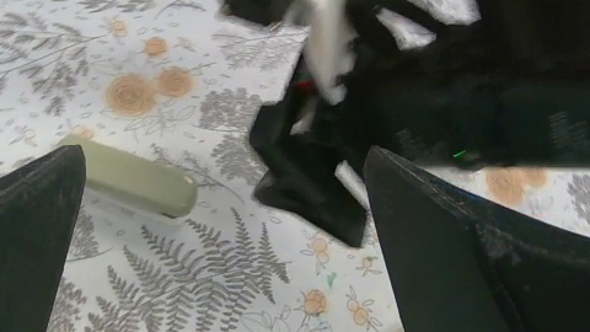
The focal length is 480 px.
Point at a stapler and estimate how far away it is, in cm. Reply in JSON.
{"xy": [132, 176], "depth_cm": 33.4}
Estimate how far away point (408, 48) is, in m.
0.215
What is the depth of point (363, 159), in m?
0.212
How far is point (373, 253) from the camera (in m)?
0.398
